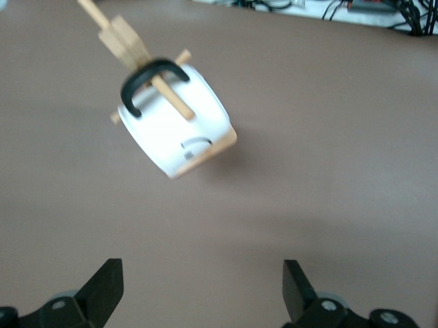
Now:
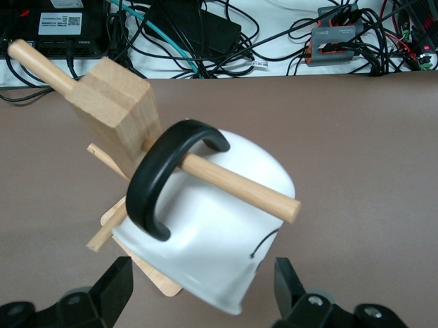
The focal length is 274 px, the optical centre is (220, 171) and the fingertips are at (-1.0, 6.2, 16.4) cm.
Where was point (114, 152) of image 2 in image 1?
[125, 67]
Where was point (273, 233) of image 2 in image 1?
[205, 140]
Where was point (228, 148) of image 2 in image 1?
[187, 79]
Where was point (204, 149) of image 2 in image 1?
[174, 76]
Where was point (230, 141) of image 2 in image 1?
[190, 75]
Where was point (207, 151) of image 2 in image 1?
[175, 78]
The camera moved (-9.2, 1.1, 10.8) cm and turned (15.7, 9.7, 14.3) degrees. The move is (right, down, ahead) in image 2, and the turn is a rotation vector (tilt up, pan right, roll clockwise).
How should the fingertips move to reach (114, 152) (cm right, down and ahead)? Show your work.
Match in image 1: (125, 67)
Lens distortion: small
With the camera's turn undone = (125, 67) rotated by (-15.7, -9.7, -14.3) degrees = (62, 174)
Parallax in x = 62 - 114 = -52 px
Pixels from centre = 62 - 220 = -158 px
Depth = (focal length × move right - pixels from centre × move ahead) / parallax = (274 × (-9.2) - (-158) × 10.8) / (-52) = (-2520.8 - (-1706.4)) / (-52) = -814.4 / (-52) = 15.7 cm
Right of the camera = (x - centre x) × depth / focal length = (114 - 220) × 15.7 / 274 = -6.1 cm
Down from the camera = (y - centre y) × depth / focal length = (152 - 171) × 15.7 / 274 = -1.1 cm
From the fingertips = (right, down, depth) - fingertips = (-6.1, -1.1, 15.7) - (-1.0, 6.2, 16.4) = (-5.1, -7.3, -0.7) cm
If I closed now, would that point be between the fingertips? no
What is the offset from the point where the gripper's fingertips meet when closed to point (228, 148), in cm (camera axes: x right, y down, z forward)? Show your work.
Match in image 1: (187, 79)
Lens distortion: small
With the camera's turn undone = (187, 79) rotated by (-15.7, -9.7, -14.3) degrees = (129, 171)
Parallax in x = 129 - 228 = -99 px
Pixels from centre = 129 - 220 = -91 px
Depth = (focal length × move right - pixels from centre × move ahead) / parallax = (274 × (-9.2) - (-91) × 10.8) / (-99) = (-2520.8 - (-982.8)) / (-99) = -1538 / (-99) = 15.5 cm
Right of the camera = (x - centre x) × depth / focal length = (228 - 220) × 15.5 / 274 = 0.5 cm
Down from the camera = (y - centre y) × depth / focal length = (148 - 171) × 15.5 / 274 = -1.3 cm
From the fingertips = (right, down, depth) - fingertips = (0.5, -1.3, 15.5) - (-1.0, 6.2, 16.4) = (1.5, -7.5, -0.9) cm
If I closed now, would that point be between the fingertips? no
